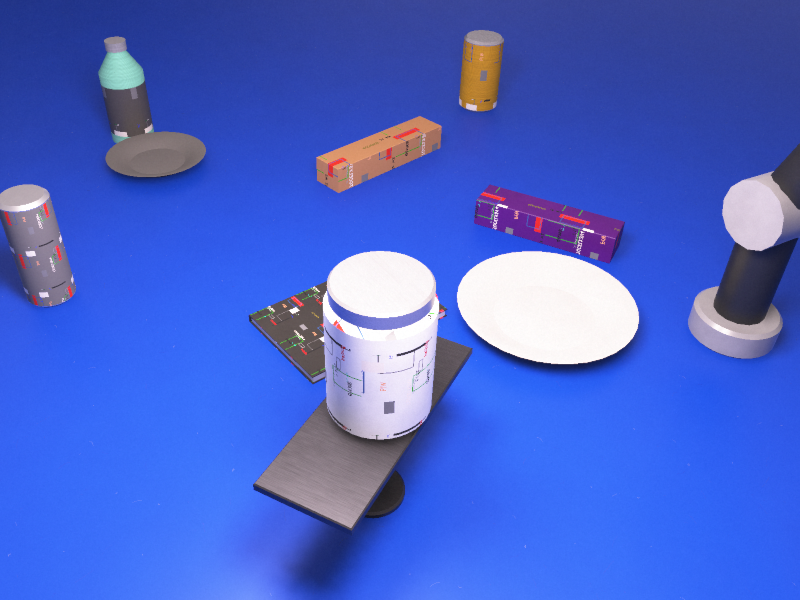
> What's the distance from my viewpoint to the jar at (380, 343) (cm)?
52.9 cm
> How far into the scene is the point at (210, 366), counting from the camera (cm)?
81.0 cm
> hey which is further back, the can at (36, 245) or the point at (648, 126)
the point at (648, 126)
> Find the depth of the plate at (548, 307). I need it in cm.
90.0 cm
> depth of the point at (328, 487)
I need it in cm.
55.9 cm
